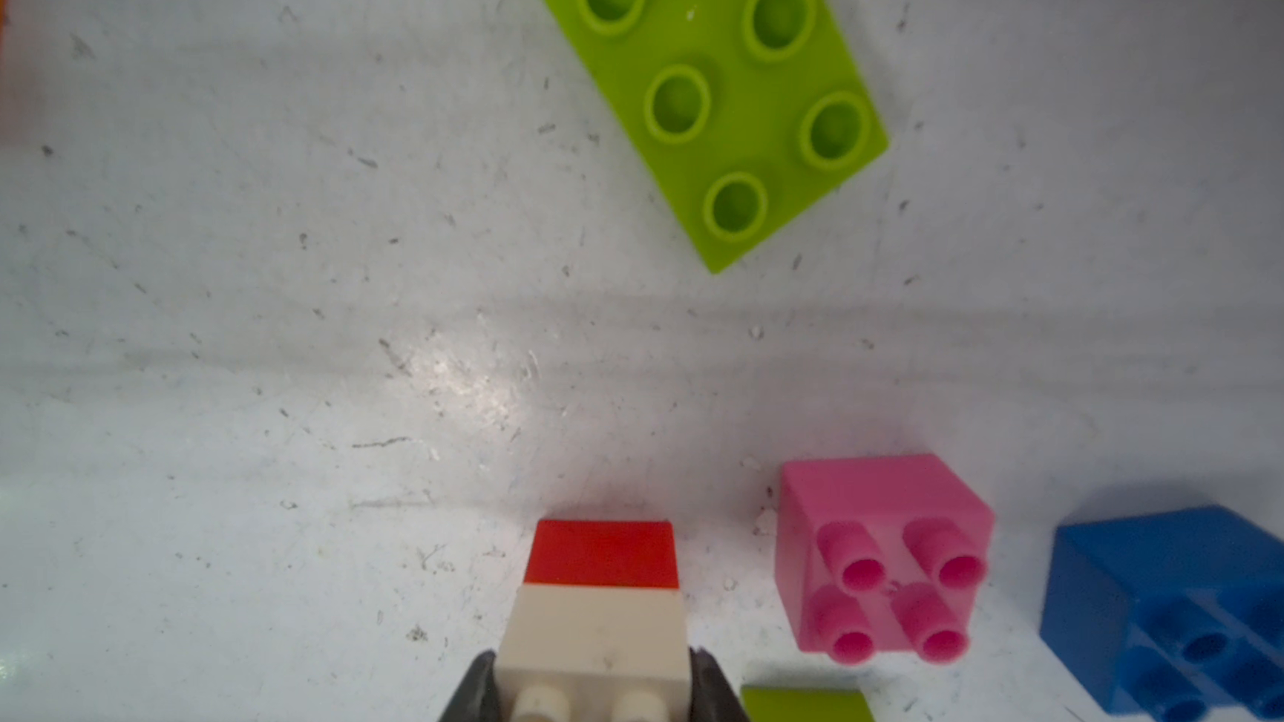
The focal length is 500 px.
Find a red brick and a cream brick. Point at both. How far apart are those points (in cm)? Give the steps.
Red brick: at (602, 553), depth ≈ 10.3 cm
Cream brick: at (598, 628), depth ≈ 8.5 cm
Offset in the image plane ≈ 0.7 cm
Depth offset = 10.3 − 8.5 = 1.8 cm
Distance = √(offset in the image plane² + depth offset²) = √(0.7² + 1.8²) = 1.9 cm
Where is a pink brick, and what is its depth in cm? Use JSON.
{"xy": [884, 553], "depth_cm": 9.1}
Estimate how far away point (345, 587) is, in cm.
12.7
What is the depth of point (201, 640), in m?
0.14
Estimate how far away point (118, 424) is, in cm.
11.4
